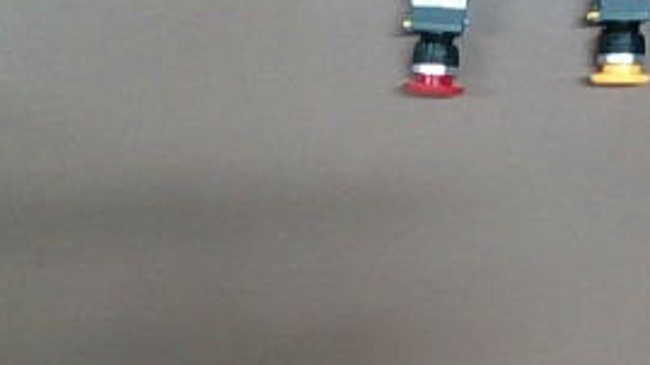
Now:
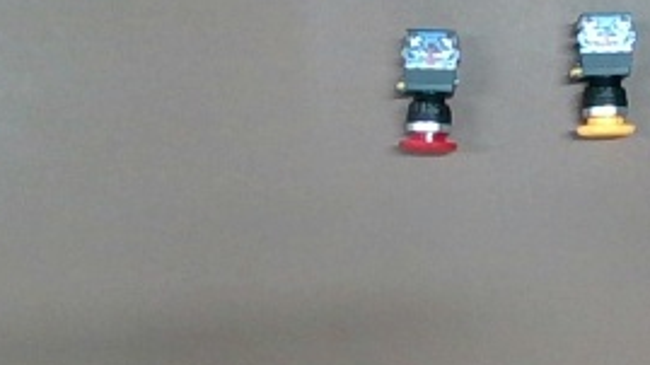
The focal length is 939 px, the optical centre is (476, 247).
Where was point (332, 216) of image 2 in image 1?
[331, 158]
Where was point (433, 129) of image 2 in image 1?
[440, 71]
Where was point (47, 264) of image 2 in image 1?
[32, 199]
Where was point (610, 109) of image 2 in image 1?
[627, 57]
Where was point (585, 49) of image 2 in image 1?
out of view
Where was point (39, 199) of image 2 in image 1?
[24, 131]
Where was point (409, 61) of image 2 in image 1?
out of view
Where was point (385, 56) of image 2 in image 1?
out of view
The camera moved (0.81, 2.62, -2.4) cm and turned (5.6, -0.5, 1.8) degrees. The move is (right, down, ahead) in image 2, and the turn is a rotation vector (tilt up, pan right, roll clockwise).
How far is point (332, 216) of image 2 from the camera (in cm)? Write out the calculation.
In image 1: (331, 158)
Lens distortion: small
Without the rotation = (331, 158) rotated by (-5.6, 0.5, -1.8) degrees = (339, 255)
Shift in y = 255 - 216 = 39 px
Pixels from centre = 255 - 247 = 8 px
Depth = (focal length * move down - pixels from centre * move ahead) / shift = (939 * 2.62 - 8 * (-2.4)) / 39 = (2460.18 - (-19.2)) / 39 = 2479.38 / 39 = 63.6 cm
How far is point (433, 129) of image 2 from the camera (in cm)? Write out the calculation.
In image 1: (440, 71)
Lens distortion: small
Without the rotation = (440, 71) rotated by (-5.6, 0.5, -1.8) degrees = (445, 166)
Shift in y = 166 - 129 = 37 px
Pixels from centre = 166 - 247 = -81 px
Depth = (focal length * move down - pixels from centre * move ahead) / shift = (939 * 2.62 - (-81) * (-2.4)) / 37 = (2460.18 - 194.4) / 37 = 2265.78 / 37 = 61.2 cm
